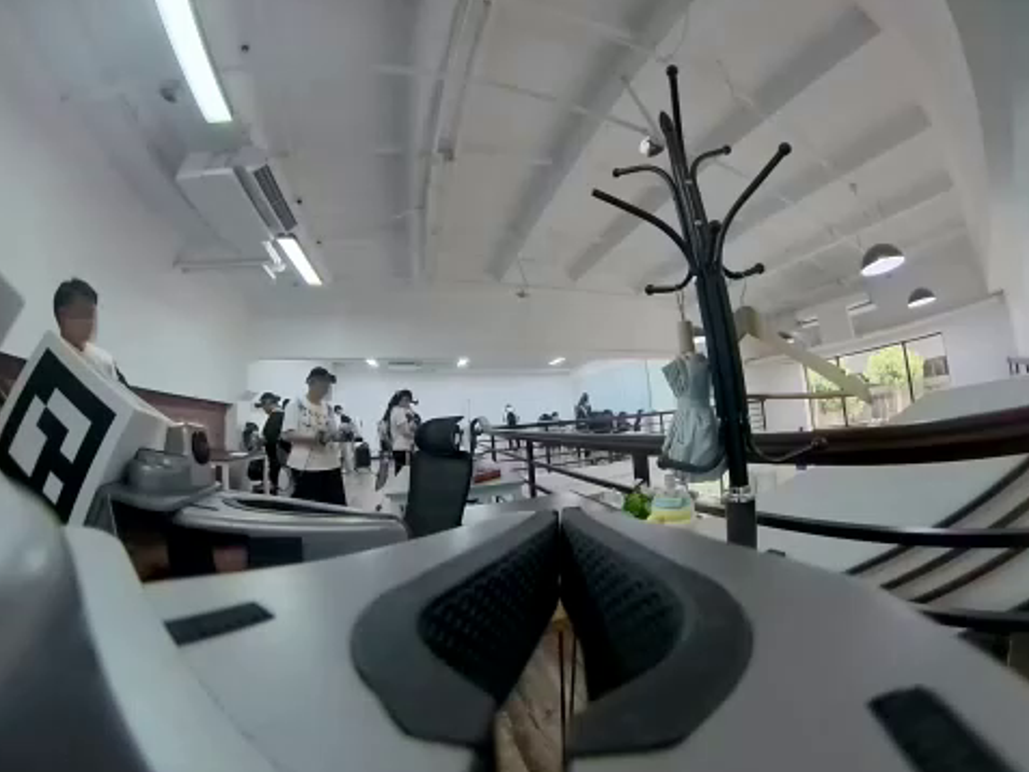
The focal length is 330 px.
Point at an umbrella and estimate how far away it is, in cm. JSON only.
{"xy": [691, 415], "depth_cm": 52.2}
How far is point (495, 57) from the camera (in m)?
1.836
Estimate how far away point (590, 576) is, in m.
0.085
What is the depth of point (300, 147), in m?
2.104
